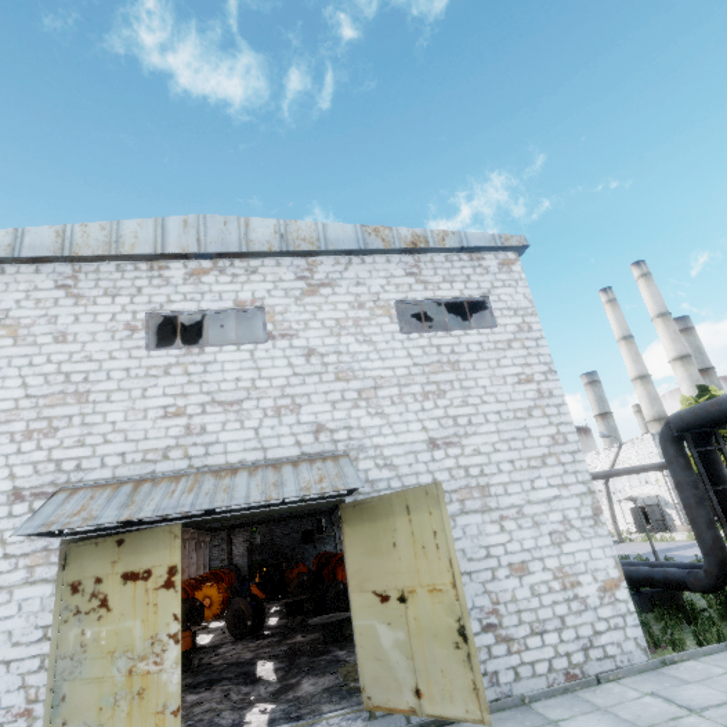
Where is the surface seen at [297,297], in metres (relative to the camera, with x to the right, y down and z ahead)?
(-1.76, -1.77, 11.93)

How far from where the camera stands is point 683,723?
703cm

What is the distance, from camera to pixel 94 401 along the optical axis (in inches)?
397

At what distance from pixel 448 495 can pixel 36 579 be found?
28.2 ft

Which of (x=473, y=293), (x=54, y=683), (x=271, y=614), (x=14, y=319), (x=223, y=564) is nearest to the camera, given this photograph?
(x=54, y=683)

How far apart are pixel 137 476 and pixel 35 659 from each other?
3495 mm

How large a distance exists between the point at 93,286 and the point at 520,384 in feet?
37.2

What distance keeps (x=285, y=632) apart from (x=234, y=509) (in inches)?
454

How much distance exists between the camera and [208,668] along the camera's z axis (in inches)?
557

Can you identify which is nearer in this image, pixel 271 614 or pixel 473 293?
pixel 473 293

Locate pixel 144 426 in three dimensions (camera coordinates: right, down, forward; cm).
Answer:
(-494, 142, 1005)

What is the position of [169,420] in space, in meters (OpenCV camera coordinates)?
(-4.43, 1.31, 10.18)

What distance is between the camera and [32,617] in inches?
332

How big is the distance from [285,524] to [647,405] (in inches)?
2063

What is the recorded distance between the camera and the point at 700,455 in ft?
40.9

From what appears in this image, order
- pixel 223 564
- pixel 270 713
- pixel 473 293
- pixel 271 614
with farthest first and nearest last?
pixel 223 564
pixel 271 614
pixel 473 293
pixel 270 713

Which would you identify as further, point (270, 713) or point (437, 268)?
point (437, 268)

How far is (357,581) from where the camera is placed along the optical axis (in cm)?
930

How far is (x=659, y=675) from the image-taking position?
8.99 m

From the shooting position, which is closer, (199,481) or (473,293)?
(199,481)

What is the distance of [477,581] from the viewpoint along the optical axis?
32.5 feet

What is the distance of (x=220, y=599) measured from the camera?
2606 cm

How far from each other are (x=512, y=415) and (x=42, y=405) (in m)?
11.2
